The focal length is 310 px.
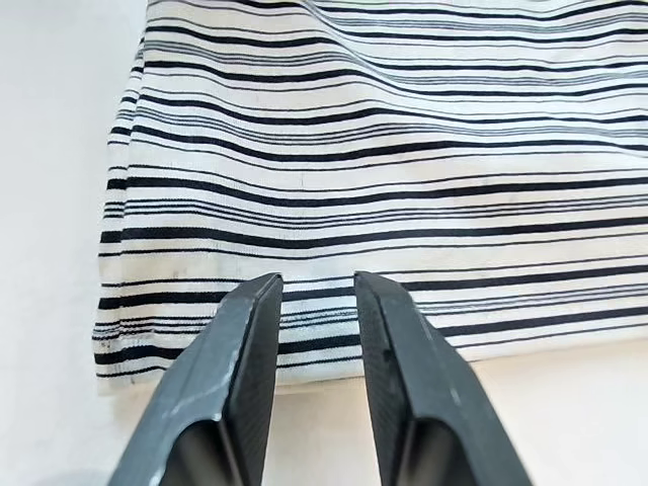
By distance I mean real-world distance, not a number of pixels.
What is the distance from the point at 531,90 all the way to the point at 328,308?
0.17 meters

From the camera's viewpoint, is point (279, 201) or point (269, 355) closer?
point (269, 355)

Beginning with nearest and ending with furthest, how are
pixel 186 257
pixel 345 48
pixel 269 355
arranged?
pixel 269 355, pixel 186 257, pixel 345 48

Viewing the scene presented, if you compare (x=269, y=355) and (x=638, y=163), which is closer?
(x=269, y=355)

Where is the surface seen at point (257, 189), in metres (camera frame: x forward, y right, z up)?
(0.131, -0.028, 0.031)

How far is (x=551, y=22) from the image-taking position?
185 millimetres

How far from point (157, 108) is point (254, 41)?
0.194 feet

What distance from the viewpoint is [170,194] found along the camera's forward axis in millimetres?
120

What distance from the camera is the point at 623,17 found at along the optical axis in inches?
7.07

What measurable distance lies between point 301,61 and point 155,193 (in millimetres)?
96

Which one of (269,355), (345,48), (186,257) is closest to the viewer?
(269,355)

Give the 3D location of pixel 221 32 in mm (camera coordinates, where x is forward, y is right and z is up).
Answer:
(150, -50, 112)

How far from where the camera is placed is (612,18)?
18.2 cm

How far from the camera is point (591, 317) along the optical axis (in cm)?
13.0

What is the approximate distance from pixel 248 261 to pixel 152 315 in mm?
39

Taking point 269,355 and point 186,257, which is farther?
point 186,257

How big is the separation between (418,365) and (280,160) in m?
0.11

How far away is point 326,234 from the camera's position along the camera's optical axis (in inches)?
5.10

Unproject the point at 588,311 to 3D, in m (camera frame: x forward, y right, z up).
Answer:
(0.131, 0.114, -0.021)

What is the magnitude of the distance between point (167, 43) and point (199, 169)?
73 millimetres

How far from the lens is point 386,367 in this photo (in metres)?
0.06

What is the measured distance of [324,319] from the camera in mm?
115

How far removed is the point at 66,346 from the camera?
108 mm
